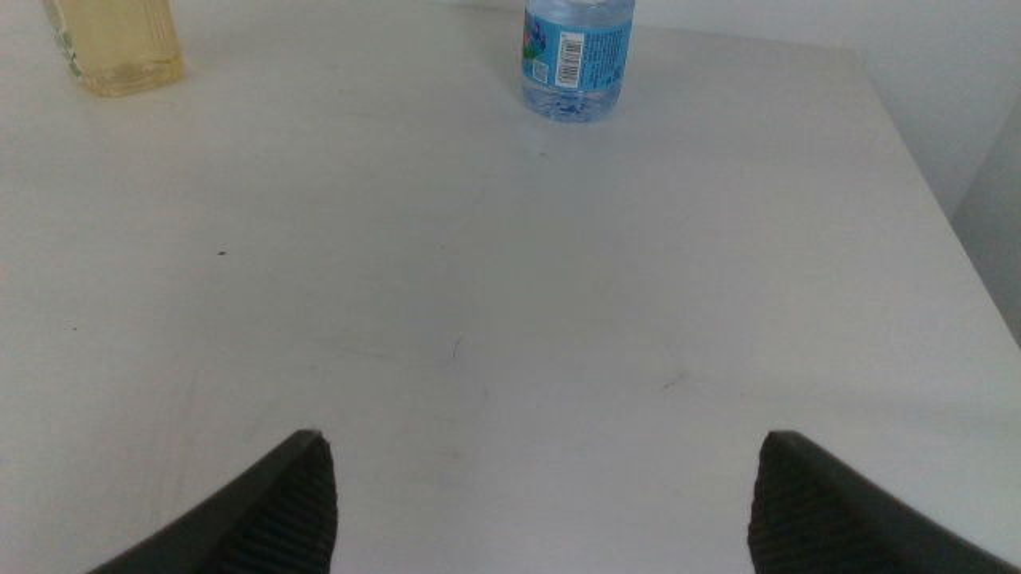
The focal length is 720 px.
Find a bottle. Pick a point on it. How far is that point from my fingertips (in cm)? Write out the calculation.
Where the fingertips would meet: pixel (550, 478), depth ~ 11.9 cm
Bottle: pixel (576, 37), depth ~ 43.5 cm
Ahead = object depth - fingertip depth = 43.5 - 11.9 = 31.6 cm
Right of the fingertips ~ 3.3 cm
Down from the fingertips ~ -18.1 cm
Distance = sqrt(ahead**2 + right**2 + down**2) = sqrt(31.6**2 + 3.3**2 + (-18.1)**2) = 36.6 cm
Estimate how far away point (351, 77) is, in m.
0.492
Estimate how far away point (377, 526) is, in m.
0.247
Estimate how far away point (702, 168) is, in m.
0.439
